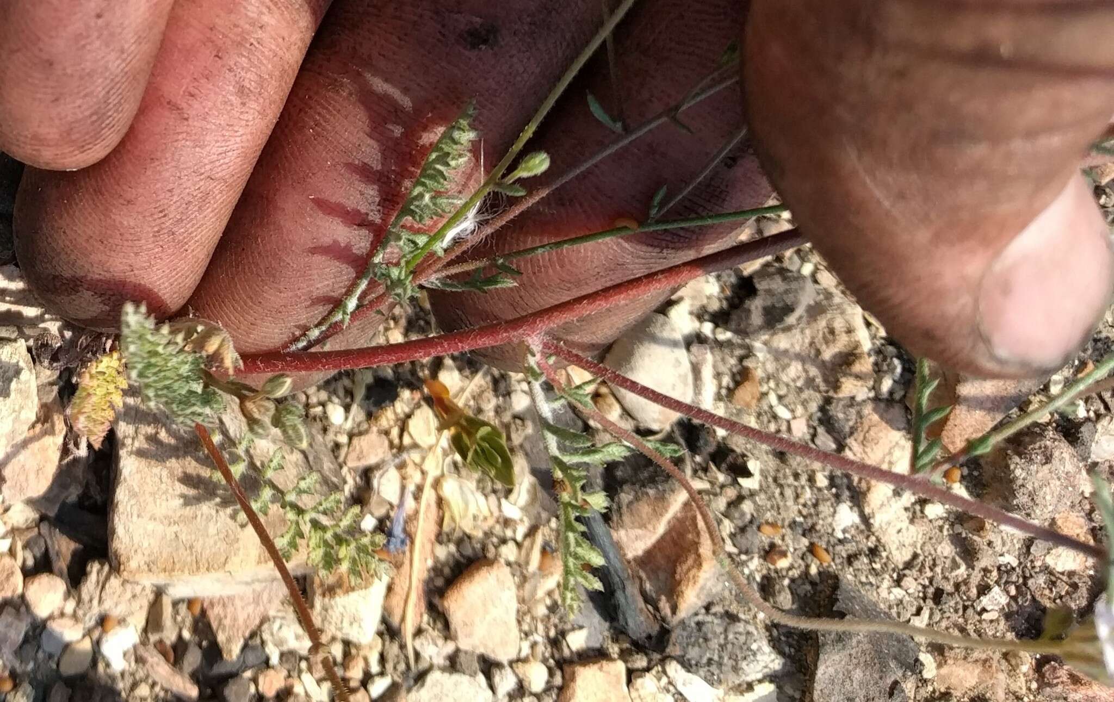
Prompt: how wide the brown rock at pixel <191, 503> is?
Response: That'd be about 22 mm.

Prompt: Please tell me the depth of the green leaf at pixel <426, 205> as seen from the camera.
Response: I'd say 82 mm.

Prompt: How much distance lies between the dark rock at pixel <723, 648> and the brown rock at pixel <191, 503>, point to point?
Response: Roughly 63 mm.

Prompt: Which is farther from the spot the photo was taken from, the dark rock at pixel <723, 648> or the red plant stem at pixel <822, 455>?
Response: The dark rock is further away.

